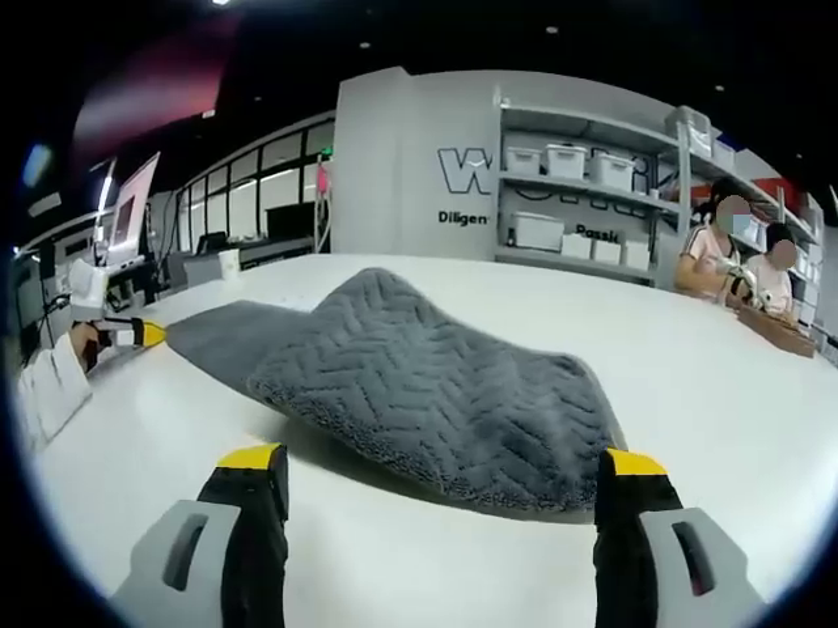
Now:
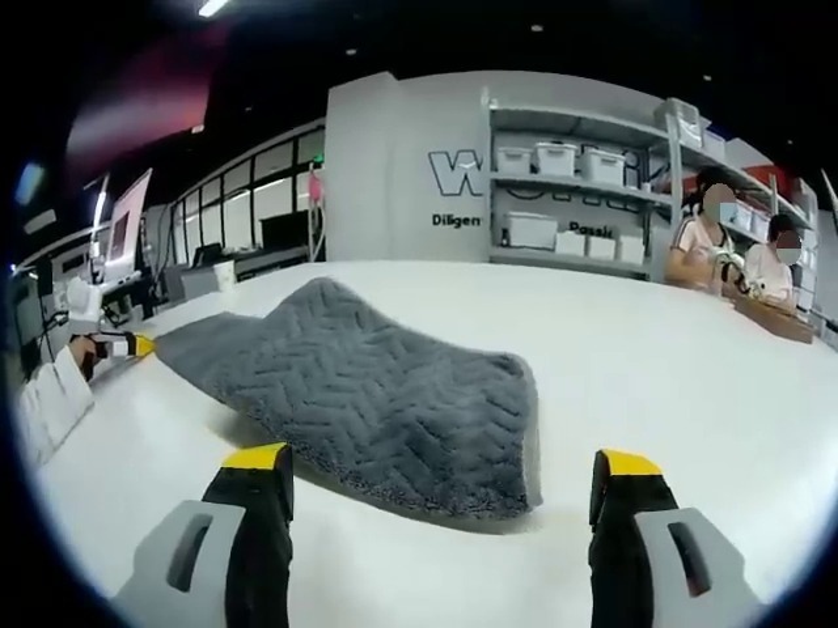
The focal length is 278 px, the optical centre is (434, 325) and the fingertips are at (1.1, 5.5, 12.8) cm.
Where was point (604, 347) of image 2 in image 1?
[614, 351]
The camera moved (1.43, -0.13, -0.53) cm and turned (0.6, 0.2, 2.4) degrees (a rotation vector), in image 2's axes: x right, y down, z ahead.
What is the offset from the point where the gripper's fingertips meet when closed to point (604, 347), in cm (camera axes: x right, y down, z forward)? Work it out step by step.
Same point in image 1: (614, 351)
Lens distortion: too large to triangulate
Depth ≈ 29.8 cm
Right of the camera ≈ 21.0 cm
Down from the camera ≈ 2.7 cm
Offset = (right, down, depth) - fingertips = (21.0, 2.7, 29.8) - (1.1, 5.5, 12.8) = (19.9, -2.8, 17.0) cm
Between the fingers? no
